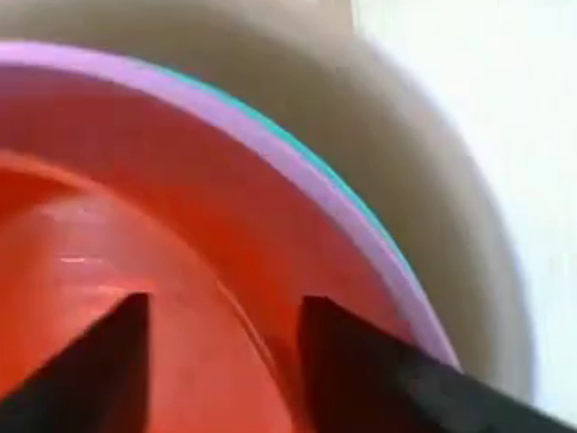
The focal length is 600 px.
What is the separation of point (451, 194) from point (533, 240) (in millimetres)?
30

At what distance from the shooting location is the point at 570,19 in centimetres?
22.0

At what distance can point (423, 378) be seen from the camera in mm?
77

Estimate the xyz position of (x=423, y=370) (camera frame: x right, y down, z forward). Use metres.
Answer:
(0.016, 0.019, 0.080)

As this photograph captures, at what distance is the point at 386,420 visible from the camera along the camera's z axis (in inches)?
3.02

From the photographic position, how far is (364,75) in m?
0.218

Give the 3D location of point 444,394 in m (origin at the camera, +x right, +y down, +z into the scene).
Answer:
(0.017, 0.020, 0.073)

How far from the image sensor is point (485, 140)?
219mm

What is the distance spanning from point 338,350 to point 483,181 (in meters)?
0.145

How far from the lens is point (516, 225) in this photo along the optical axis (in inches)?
8.65

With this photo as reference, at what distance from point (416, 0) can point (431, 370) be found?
6.63 inches

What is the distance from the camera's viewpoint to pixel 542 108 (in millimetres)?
220

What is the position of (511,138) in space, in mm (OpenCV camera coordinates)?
(73, -26, 219)

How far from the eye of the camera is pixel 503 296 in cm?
22.0

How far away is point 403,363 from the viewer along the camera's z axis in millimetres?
81

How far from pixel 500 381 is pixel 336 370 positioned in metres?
0.147

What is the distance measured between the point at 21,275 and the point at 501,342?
0.521 ft

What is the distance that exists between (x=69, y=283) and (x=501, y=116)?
0.153 metres
